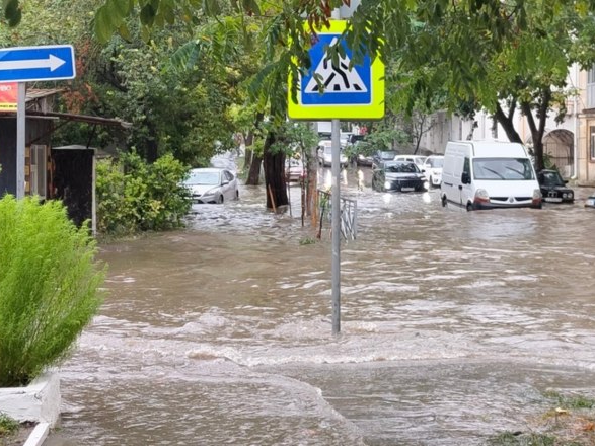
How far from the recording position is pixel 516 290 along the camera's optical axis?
14.0 metres

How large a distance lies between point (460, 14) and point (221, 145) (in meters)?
21.8

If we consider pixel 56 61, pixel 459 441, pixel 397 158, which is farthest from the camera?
pixel 397 158

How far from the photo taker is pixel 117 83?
76.2ft

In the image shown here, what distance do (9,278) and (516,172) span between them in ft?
85.2

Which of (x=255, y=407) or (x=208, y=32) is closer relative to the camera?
(x=255, y=407)

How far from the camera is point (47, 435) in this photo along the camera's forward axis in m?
5.91

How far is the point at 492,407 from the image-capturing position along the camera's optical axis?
7064mm

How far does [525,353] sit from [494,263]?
821 cm

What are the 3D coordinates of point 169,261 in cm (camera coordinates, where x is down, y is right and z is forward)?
(70, -235, 1775)

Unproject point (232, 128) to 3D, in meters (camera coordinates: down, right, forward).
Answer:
(-2.69, -1.84, 27.46)

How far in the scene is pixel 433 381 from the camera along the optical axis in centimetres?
802

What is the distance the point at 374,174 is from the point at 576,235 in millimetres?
25414

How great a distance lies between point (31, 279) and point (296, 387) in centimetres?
258

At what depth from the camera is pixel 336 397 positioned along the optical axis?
7.43 meters

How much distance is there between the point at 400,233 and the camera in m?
24.0

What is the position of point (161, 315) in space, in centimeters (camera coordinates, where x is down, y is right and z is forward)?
(114, -168, 1191)

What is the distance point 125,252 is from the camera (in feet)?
62.0

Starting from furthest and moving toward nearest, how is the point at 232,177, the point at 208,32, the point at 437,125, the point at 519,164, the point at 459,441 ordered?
the point at 437,125 → the point at 232,177 → the point at 519,164 → the point at 208,32 → the point at 459,441

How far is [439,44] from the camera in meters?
7.37

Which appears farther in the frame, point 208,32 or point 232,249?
point 232,249

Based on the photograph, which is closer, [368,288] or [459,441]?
[459,441]

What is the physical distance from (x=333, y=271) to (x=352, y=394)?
203 cm
